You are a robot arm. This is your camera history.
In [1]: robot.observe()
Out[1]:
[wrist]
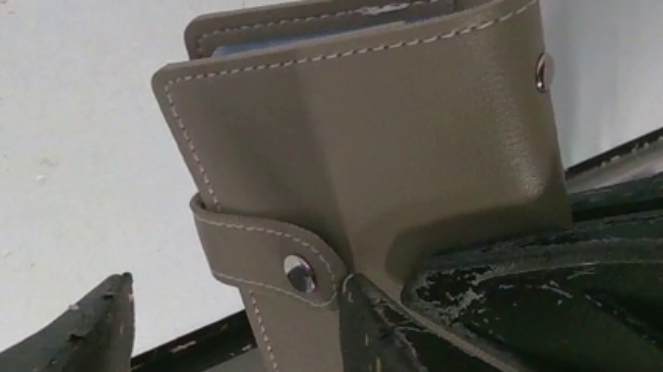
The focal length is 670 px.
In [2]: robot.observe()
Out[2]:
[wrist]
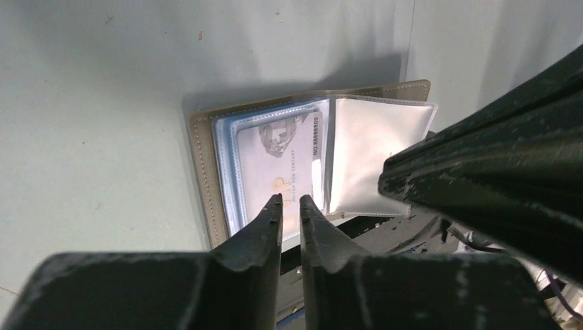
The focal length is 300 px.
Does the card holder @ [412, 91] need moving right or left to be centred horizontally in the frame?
left
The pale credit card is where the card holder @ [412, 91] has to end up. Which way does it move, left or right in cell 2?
left
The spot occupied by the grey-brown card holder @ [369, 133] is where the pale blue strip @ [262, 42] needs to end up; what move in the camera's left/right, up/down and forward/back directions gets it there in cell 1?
right by 20mm / down by 20mm / back by 12mm
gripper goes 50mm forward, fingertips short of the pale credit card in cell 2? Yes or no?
no
